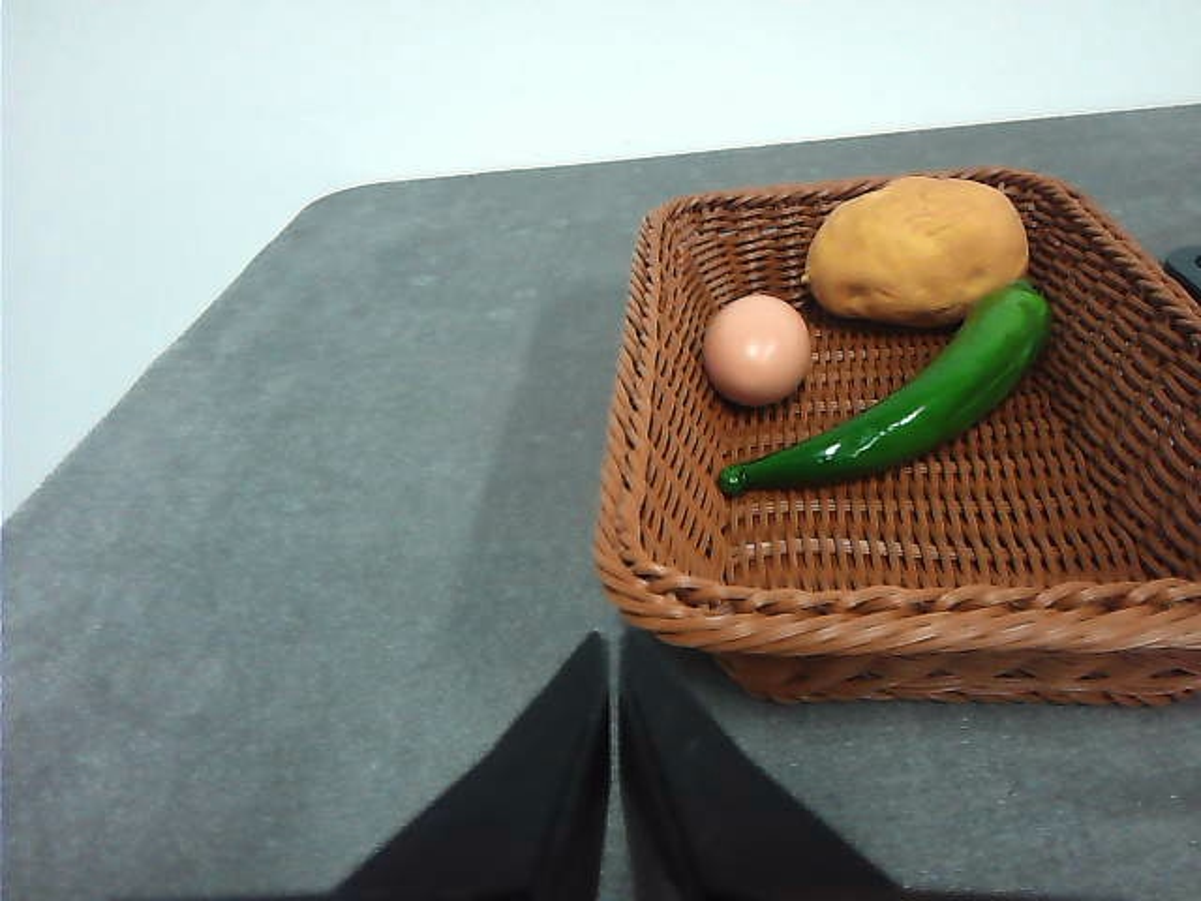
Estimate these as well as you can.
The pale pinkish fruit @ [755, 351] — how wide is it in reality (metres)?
0.042 metres
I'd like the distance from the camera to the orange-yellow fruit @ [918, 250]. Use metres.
0.356 metres
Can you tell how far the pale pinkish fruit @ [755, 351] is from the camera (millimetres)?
330 millimetres
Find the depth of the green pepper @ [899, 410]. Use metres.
0.304 metres
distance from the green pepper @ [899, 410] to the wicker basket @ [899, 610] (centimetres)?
12.4 centimetres
